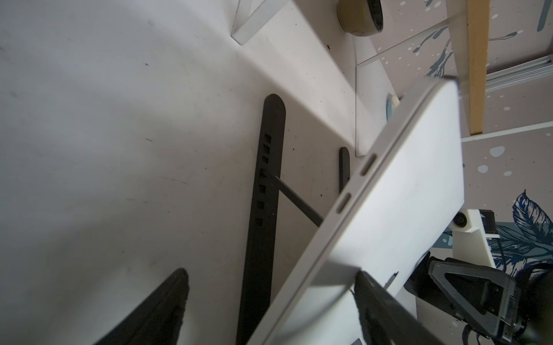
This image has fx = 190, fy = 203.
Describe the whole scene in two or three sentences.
A pale, flat device is propped up at an angle above a white surface, with dark gripper fingers reaching in from the bottom edge. A small round pot sits near the top, and a black mechanical-looking object is at the right. The wall behind has a pale background with blue leaf patterns.
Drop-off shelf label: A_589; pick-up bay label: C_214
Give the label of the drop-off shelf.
A_589
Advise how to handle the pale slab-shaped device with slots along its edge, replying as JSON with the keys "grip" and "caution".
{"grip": "Hold it gently by its thin edges, keeping it well supported", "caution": "Avoid squeezing the flat faces, bending it or letting it drop"}
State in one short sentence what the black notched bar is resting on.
The black notched bar is resting on the white surface.
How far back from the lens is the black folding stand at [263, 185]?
Approximately 17.5 cm.
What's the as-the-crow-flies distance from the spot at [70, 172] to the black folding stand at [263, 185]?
Just about 12.1 cm.
